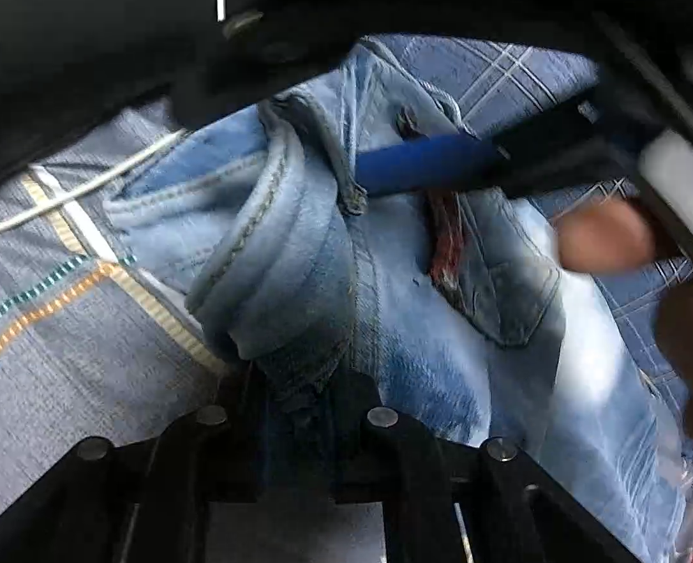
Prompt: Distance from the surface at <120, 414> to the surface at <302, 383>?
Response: Roughly 6.0 cm

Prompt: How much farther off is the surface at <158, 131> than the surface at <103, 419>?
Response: Roughly 4.1 cm

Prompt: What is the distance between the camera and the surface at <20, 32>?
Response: Roughly 9.0 cm

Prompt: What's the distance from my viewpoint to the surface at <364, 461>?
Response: Roughly 7.7 cm

